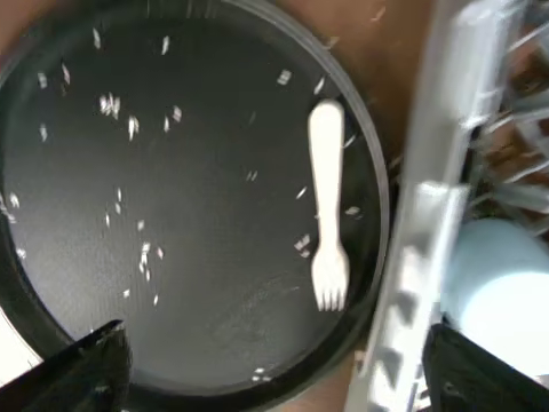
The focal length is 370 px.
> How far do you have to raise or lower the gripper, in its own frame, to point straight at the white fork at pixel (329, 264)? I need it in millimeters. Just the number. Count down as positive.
91
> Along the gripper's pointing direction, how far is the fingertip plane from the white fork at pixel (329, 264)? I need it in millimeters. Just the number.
172
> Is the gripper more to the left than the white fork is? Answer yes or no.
yes
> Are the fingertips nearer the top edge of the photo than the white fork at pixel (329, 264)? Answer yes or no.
no
